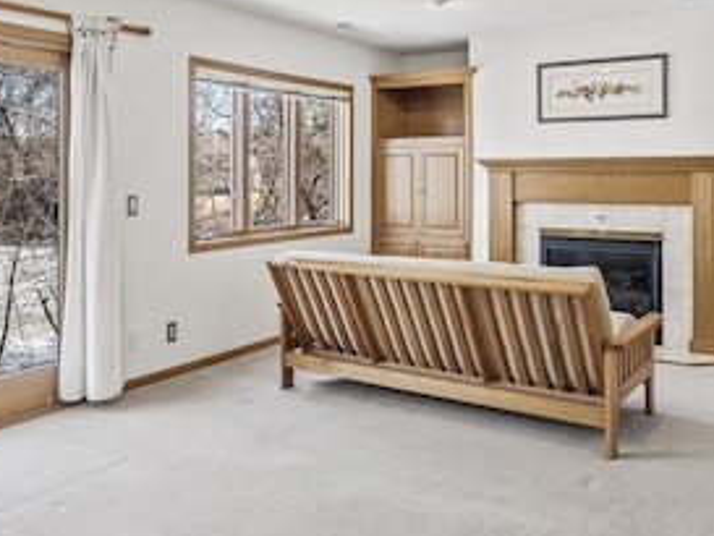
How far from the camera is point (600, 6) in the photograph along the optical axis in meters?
5.17

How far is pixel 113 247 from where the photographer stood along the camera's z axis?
4305 mm

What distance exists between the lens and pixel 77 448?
3.67 meters

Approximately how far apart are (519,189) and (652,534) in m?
3.62

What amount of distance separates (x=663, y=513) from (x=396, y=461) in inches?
43.4

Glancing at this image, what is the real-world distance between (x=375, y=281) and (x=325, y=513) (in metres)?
1.23

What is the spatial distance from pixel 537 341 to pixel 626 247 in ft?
7.95

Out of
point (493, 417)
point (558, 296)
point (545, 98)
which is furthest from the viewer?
point (545, 98)

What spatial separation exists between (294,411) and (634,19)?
12.3ft

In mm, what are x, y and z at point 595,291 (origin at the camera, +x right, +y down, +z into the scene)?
(1016, 91, 3269)

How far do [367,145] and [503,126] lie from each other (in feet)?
4.14

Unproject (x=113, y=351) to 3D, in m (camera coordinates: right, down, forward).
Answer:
(-1.33, 0.44, 4.34)

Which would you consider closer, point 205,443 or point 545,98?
point 205,443

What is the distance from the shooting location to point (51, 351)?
4323mm

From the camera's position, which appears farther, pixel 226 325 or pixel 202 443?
pixel 226 325

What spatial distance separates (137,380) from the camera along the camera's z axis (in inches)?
184

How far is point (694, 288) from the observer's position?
5.33m

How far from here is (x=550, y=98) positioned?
5908 mm

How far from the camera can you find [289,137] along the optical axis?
605 centimetres

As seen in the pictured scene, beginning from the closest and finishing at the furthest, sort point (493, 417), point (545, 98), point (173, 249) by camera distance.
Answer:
1. point (493, 417)
2. point (173, 249)
3. point (545, 98)

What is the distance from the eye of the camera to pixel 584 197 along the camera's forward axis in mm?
5734

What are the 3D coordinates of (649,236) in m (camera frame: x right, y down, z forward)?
(2.12, -0.24, 5.50)

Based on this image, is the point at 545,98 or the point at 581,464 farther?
the point at 545,98
